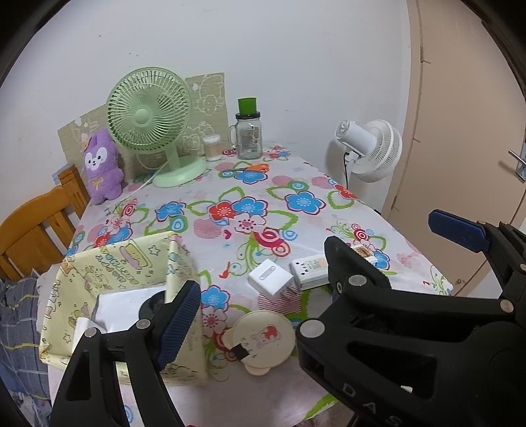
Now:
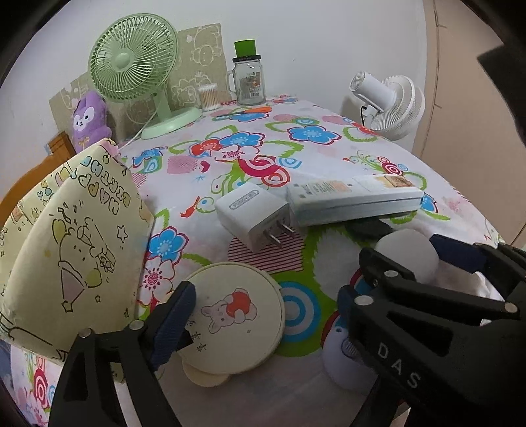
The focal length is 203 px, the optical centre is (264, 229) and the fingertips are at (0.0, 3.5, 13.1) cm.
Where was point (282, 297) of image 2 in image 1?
[292, 327]
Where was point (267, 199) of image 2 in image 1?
[281, 273]
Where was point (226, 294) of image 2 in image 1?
[263, 327]
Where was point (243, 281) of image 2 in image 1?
[272, 321]
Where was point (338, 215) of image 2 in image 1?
[322, 282]
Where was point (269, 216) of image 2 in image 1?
[283, 285]
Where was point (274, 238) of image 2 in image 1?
[284, 295]
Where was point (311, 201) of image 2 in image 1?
[308, 277]
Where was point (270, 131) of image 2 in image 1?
[271, 198]
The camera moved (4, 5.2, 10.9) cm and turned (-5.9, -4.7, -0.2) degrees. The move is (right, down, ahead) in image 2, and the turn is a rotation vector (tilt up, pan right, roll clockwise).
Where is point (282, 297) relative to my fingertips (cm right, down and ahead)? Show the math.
Same point in image 1: (292, 327)
Lens distortion: too large to triangulate
Estimated depth ≈ 11.4 cm
Right of the camera ≈ 1.0 cm
Down from the camera ≈ 4.0 cm
Offset = (right, down, depth) − fingertips = (1.0, 4.0, 11.4) − (0.0, 3.5, 13.1) = (1.0, 0.5, -1.7) cm
Would the fingertips close on that exact spot? yes
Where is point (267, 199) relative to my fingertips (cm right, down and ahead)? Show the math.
Same point in image 1: (281, 273)
Lens distortion: small
Corrected for the turn = (281, 273) rotated by (5.9, 4.7, 0.2) degrees = (297, 252)
Disparity in y = 252 − 199 = 53 px
Pixels from centre = 252 − 229 = 23 px
Depth = (focal length × move down − pixels from centre × move ahead) / disparity = (203 × 5.2 − 23 × 10.9) / 53 = (1055.6 − 250.7) / 53 = 804.9 / 53 = 15.2 cm
Right of the camera = (x − centre x) × depth / focal length = (267 − 264) × 15.2 / 203 = 0.2 cm
Down from the camera = (y − centre y) × depth / focal length = (199 − 229) × 15.2 / 203 = -2.2 cm
Offset = (right, down, depth) − fingertips = (0.2, -2.2, 15.2) − (0.0, 3.5, 13.1) = (0.2, -5.7, 2.1) cm
Would the fingertips close on that exact spot? no
